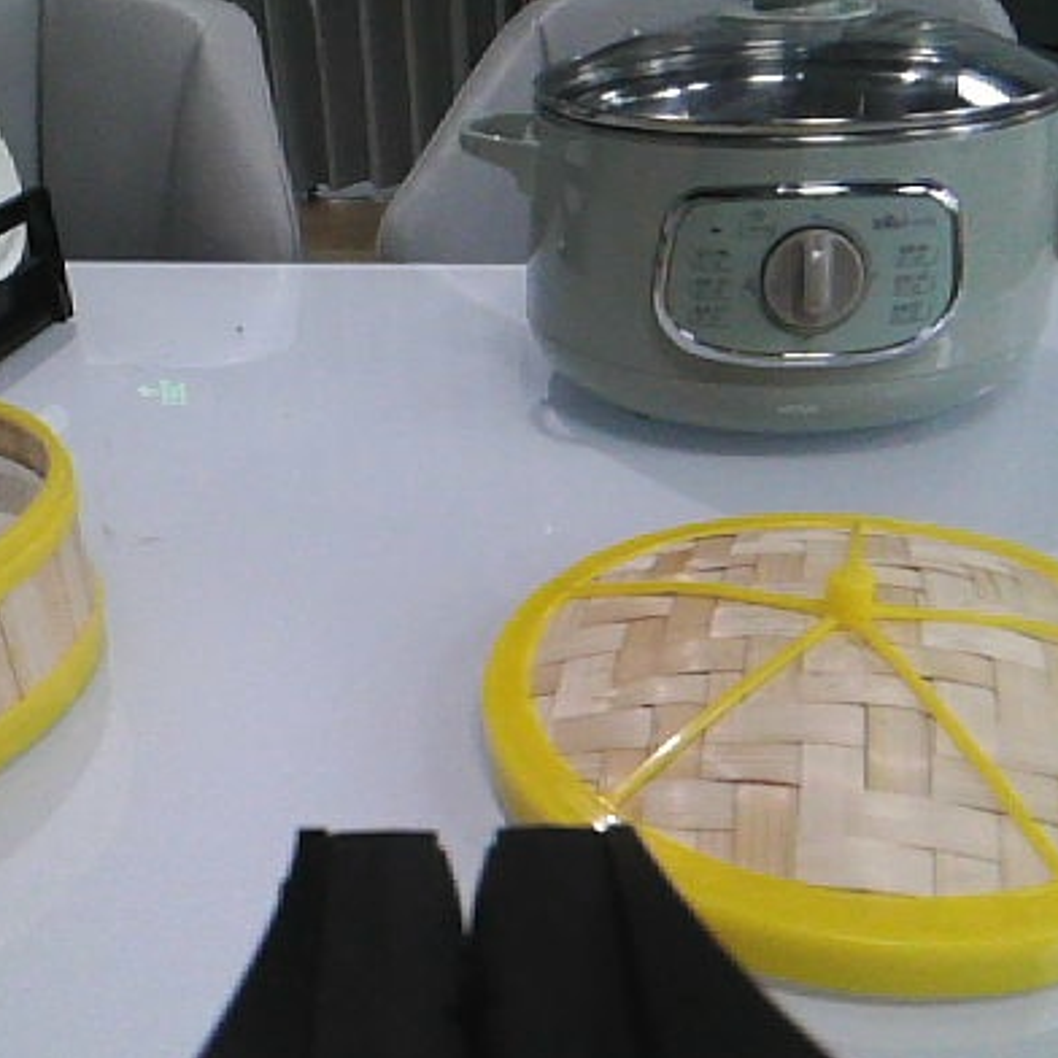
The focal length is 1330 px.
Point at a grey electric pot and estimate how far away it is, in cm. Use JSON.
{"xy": [794, 206], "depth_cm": 52.3}
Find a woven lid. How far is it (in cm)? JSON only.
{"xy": [921, 759], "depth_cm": 35.1}
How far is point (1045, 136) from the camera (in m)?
0.549
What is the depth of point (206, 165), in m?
0.958
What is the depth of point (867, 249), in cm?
52.6
